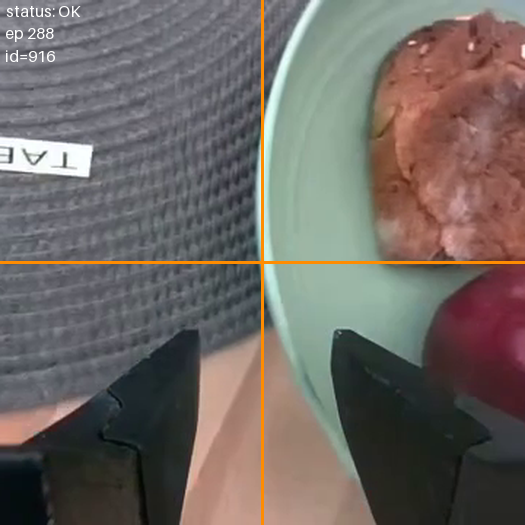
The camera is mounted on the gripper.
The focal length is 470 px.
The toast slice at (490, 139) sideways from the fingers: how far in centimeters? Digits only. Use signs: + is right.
6.6

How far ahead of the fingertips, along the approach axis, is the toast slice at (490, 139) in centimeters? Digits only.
4.2

